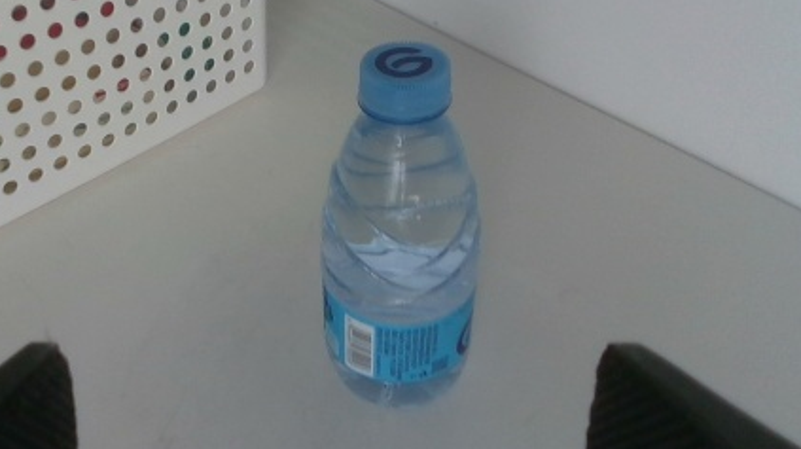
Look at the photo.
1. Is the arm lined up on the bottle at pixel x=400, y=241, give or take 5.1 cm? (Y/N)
N
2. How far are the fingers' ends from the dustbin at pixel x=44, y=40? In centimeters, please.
36.1 cm from the fingertips.
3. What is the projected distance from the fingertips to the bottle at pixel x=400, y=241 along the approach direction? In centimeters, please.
It's 18.2 cm.
